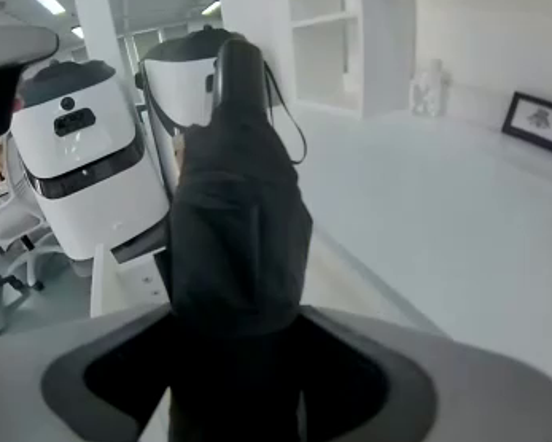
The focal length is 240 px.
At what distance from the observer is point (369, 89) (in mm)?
516

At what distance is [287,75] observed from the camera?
3.610 feet

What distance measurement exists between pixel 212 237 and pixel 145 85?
1.301 m

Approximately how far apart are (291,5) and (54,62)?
2.924ft

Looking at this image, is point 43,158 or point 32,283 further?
point 32,283

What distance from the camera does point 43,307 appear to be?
1.043 meters

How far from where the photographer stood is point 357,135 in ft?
1.580

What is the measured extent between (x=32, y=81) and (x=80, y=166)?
0.389 m

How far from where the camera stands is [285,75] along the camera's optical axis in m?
1.113

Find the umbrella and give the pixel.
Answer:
[237, 193]

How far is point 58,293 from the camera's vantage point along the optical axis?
113.4cm

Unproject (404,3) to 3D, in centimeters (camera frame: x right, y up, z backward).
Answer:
(35.8, 53.7, -44.4)

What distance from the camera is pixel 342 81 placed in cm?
79.5

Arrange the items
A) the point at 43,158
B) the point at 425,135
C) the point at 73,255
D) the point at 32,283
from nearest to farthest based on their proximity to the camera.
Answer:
the point at 425,135 → the point at 43,158 → the point at 73,255 → the point at 32,283

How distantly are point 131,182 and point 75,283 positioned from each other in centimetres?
89.6

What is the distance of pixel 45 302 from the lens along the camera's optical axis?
41.98 inches

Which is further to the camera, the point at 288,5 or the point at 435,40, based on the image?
the point at 288,5

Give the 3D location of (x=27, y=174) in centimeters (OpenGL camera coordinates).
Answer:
(-104.4, 16.7, -68.4)
